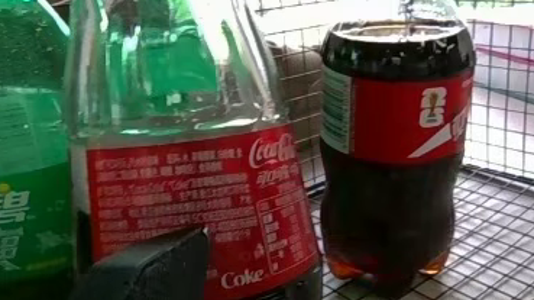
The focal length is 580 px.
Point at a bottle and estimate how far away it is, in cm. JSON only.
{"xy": [398, 60], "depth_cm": 20.3}
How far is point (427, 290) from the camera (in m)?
0.256
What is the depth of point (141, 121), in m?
0.108
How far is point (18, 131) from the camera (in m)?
0.145
